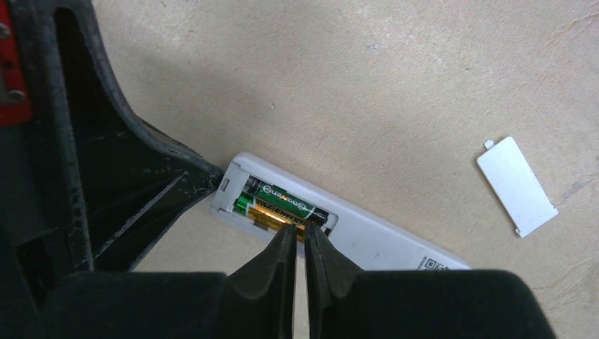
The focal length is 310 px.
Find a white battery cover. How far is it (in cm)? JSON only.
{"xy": [516, 185], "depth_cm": 17.9}
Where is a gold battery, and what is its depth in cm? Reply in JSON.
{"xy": [282, 212], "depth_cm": 15.6}
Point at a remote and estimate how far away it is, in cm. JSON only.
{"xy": [395, 244], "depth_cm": 16.3}
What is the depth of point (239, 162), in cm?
14.9
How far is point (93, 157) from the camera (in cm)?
8.4
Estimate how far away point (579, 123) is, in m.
0.18
